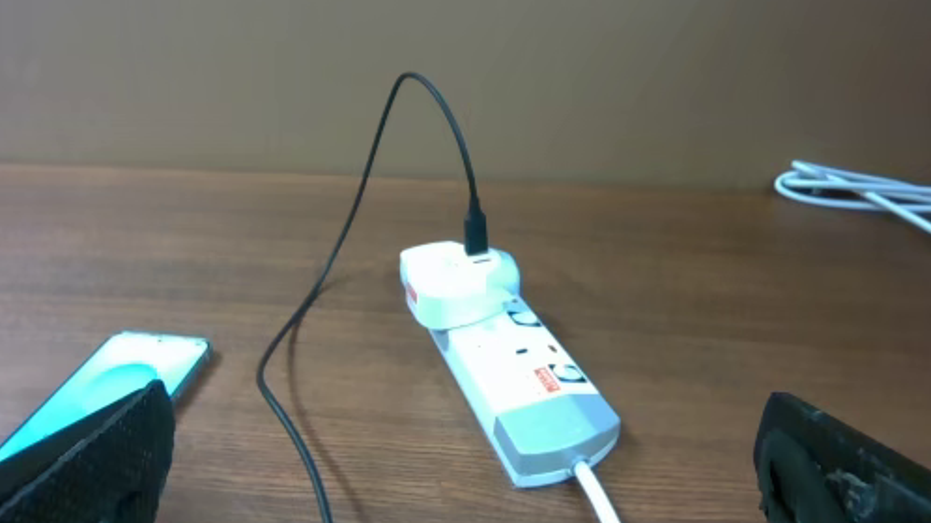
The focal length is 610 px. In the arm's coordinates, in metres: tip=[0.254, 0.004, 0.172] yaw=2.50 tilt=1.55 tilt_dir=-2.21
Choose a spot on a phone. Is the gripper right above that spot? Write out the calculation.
Phone: pixel (137, 357)
Where the gripper would land: below the picture
Offset right in the picture ≈ -0.195 m
Offset up in the picture ≈ 0.218 m
Picture right, in the arm's axes = (cos(yaw), sin(yaw)) = (cos(2.50), sin(2.50)) = (-0.801, 0.598)
Picture up, in the arm's axes = (-sin(yaw), cos(yaw)) = (-0.598, -0.801)
Move = offset right × picture right + offset up × picture up = -0.195 × (-0.801, 0.598) + 0.218 × (-0.598, -0.801) = (0.026, -0.291) m
Goal = tip + move = (0.254, 0.004) + (0.026, -0.291) = (0.280, -0.287) m
Distance to move = √(0.026² + (-0.291)²) = 0.292 m
Lined up (within 0.02 m)? 0.292 ≥ 0.02, so no
